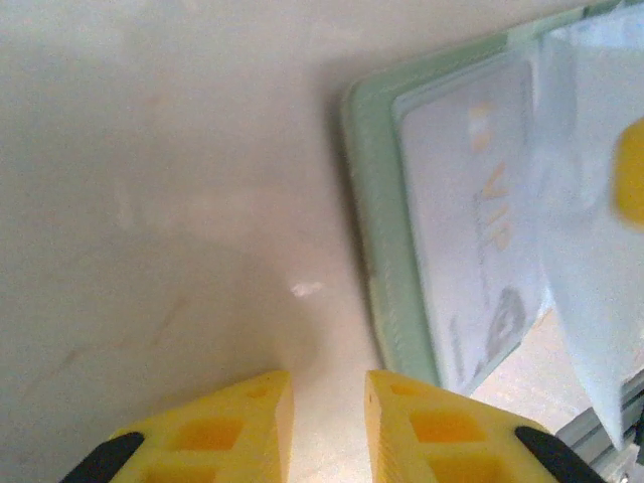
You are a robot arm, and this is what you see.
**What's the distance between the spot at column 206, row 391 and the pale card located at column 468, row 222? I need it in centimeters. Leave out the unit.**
8.0

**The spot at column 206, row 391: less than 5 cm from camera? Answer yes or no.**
No

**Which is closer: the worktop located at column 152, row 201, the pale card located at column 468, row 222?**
worktop

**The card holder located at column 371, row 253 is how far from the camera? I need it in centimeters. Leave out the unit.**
9.4

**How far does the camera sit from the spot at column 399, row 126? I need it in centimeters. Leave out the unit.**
9.0

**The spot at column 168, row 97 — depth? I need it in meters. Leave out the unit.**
0.065

